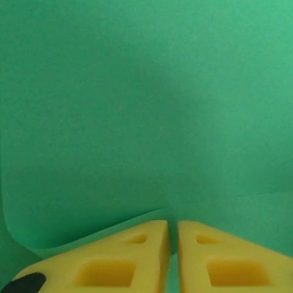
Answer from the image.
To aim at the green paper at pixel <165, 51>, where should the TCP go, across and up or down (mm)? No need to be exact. The offset is 2mm to the left and 49mm up.
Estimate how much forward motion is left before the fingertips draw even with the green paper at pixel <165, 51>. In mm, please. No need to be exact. Roughly 7mm ahead of the tips.
